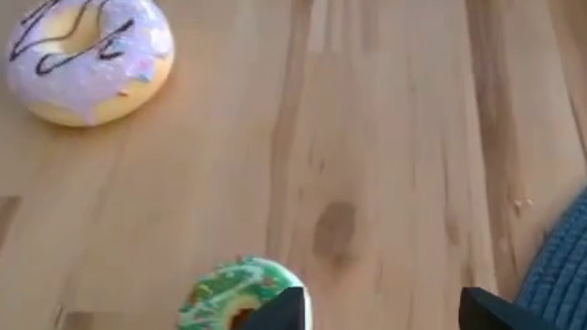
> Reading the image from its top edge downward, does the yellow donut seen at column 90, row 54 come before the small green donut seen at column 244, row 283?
Yes.
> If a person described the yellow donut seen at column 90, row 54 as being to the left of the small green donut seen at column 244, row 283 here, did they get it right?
Yes.
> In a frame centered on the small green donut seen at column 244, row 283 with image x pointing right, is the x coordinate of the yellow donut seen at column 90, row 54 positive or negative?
Negative.
